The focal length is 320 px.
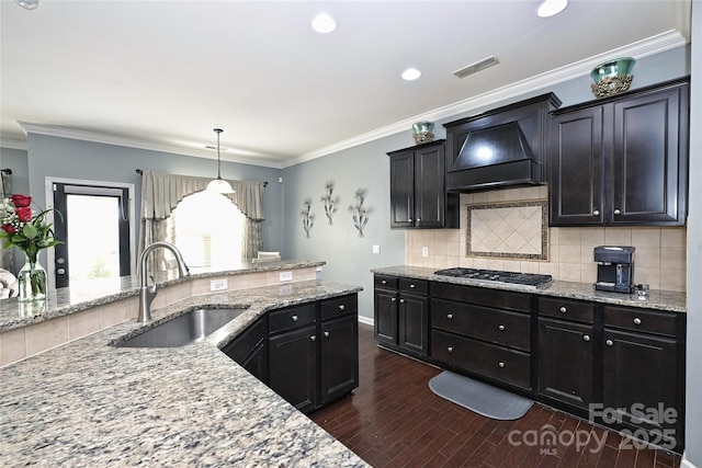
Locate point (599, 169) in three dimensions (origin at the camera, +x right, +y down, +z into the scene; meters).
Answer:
(1.86, -0.48, 2.38)

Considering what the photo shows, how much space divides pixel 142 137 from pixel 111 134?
0.36 meters

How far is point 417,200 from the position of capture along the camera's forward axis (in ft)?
11.9

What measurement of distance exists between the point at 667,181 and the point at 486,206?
4.74ft

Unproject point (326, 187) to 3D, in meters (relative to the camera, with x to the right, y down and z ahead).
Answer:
(-0.42, -0.78, 5.40)

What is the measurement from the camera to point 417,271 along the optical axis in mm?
3590

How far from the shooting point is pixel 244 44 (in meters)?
2.40

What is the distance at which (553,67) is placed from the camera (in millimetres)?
2795

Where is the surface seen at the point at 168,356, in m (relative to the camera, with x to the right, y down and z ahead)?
(-0.72, 0.48, 1.25)

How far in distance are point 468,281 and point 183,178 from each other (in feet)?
15.2

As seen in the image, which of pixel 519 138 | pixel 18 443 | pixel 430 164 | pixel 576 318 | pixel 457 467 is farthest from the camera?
pixel 430 164

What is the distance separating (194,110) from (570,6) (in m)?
3.62

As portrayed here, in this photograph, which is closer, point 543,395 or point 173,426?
point 173,426

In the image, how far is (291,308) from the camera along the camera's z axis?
2.20 metres

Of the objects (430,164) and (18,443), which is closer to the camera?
(18,443)

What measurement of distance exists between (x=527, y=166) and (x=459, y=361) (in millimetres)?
1848

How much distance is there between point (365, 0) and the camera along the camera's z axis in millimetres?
1955

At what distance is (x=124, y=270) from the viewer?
188 inches

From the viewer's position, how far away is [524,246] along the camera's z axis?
312 centimetres

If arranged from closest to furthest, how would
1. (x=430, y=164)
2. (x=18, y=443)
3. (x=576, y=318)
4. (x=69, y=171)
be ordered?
1. (x=18, y=443)
2. (x=576, y=318)
3. (x=430, y=164)
4. (x=69, y=171)

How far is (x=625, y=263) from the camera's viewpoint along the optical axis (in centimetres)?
229

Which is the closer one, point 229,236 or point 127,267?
point 127,267

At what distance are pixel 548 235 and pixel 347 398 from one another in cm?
233
